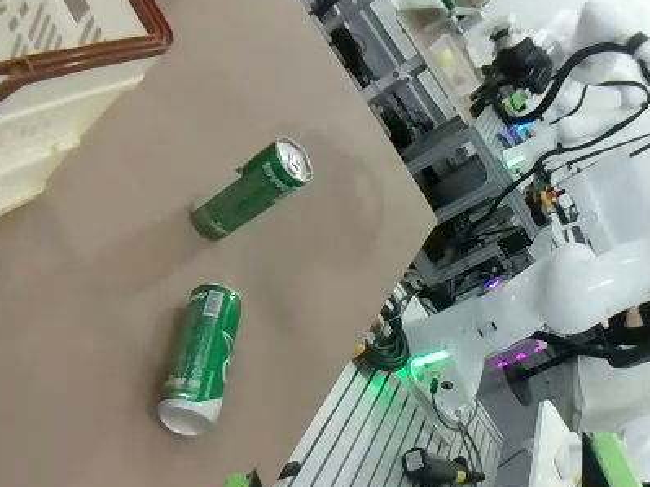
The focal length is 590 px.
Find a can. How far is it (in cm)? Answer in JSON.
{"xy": [194, 385], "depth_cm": 49.7}
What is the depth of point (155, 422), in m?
0.499
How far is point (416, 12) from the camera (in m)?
2.958
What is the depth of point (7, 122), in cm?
28.7
